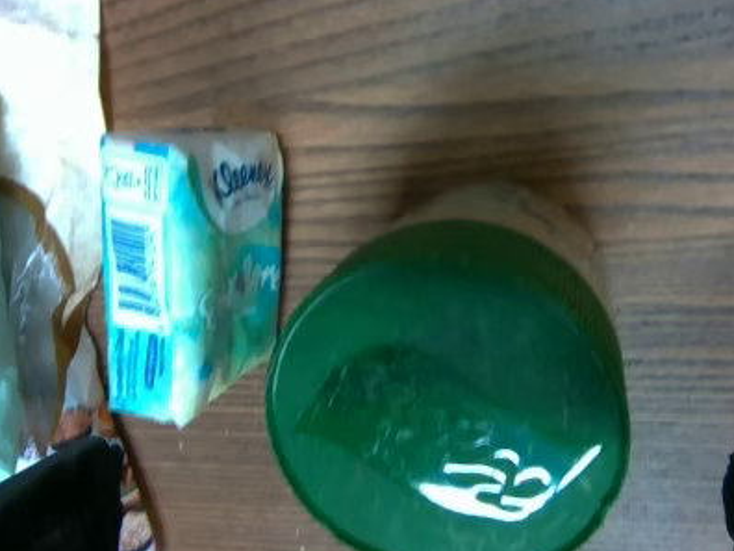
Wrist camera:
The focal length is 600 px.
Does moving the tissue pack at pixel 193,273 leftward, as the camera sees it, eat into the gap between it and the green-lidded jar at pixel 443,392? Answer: no
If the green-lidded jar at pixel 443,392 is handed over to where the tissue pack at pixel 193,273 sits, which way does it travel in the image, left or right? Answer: left
